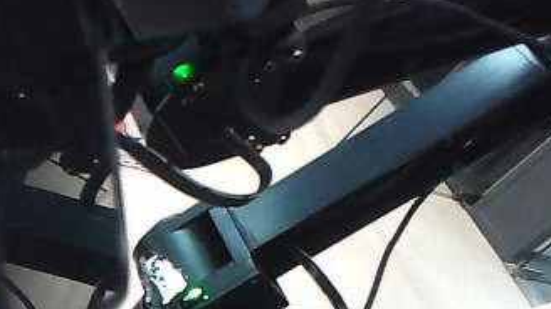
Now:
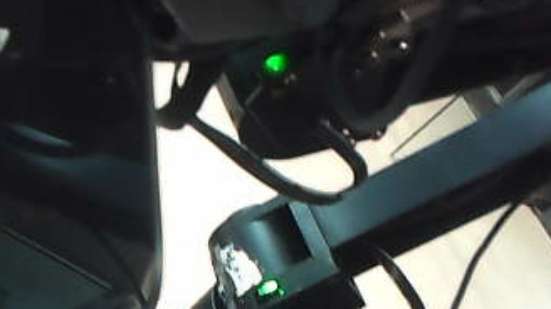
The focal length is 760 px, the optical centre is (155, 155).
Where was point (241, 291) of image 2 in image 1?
[166, 299]
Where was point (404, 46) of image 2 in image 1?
[298, 53]
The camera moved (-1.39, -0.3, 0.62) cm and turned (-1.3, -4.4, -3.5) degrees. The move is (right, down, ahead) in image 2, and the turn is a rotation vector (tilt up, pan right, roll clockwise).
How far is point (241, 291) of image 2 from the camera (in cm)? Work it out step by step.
In image 1: (166, 299)
Lens distortion: small
Corrected for the turn = (166, 299) rotated by (1.3, 4.4, 3.5) degrees = (216, 284)
Parallax in x = 216 - 241 = -25 px
Pixels from centre = 216 - 155 = 61 px
Depth = (focal length × move right - pixels from centre × move ahead) / parallax = (760 × (-1.39) - 61 × 0.62) / (-25) = (-1056.4 - 37.82) / (-25) = -1094.22 / (-25) = 43.8 cm
